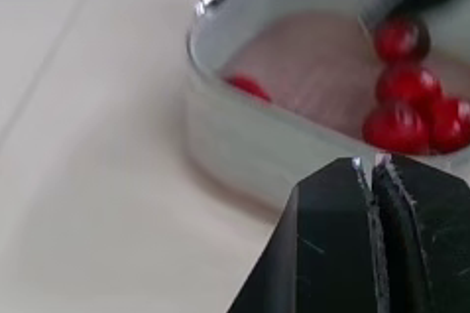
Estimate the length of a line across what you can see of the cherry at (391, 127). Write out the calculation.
Real size ~ 3.1 cm
Edge pixels: (362, 127), (427, 127)
Size in pixels = 427 - 362 = 65 px
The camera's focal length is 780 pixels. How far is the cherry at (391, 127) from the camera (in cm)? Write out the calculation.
Distance from the camera = focal length * real size / size in pixels = 780 * 3.1 / 65 = 37.2 cm
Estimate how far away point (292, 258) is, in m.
0.07
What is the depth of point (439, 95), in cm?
38.2
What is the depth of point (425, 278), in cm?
6.7
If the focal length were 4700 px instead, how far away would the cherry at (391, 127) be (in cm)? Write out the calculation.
Distance from the camera = focal length * real size / size in pixels = 4700 * 3.1 / 65 = 224.2 cm
